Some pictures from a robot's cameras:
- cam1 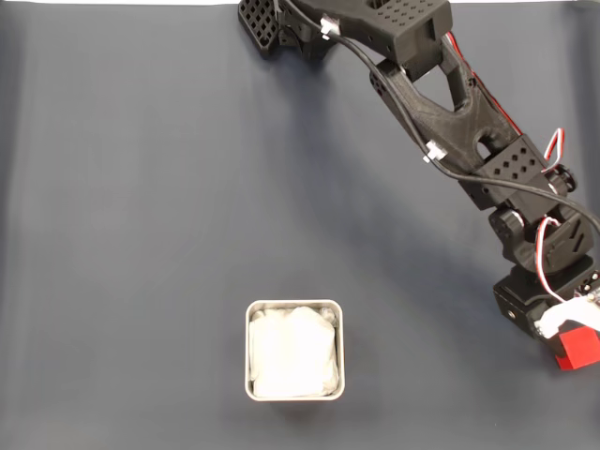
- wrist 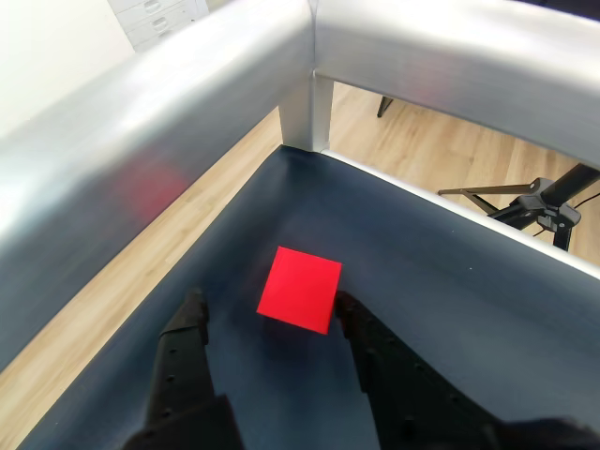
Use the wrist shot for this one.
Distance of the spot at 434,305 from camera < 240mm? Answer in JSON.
{"result": true}
